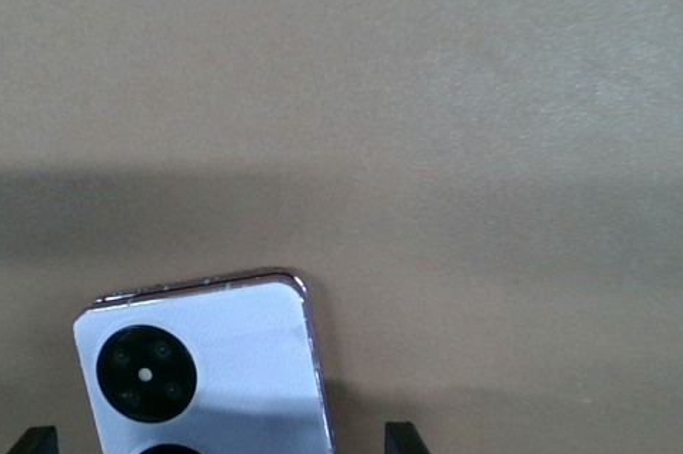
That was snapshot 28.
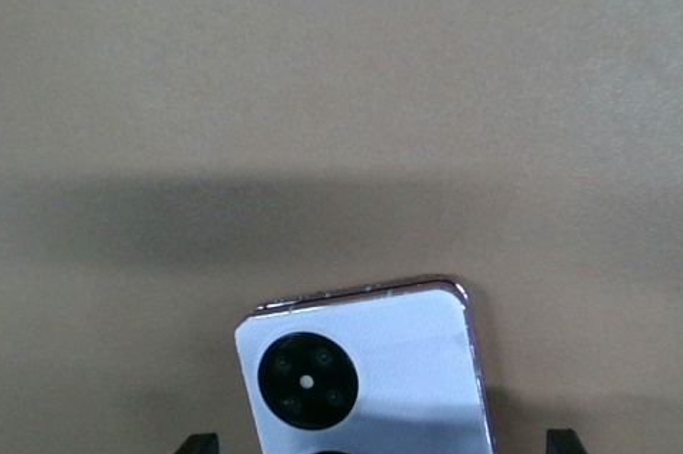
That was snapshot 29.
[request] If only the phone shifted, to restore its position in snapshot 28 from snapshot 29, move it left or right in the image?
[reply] left
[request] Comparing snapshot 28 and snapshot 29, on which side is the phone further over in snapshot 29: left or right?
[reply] right
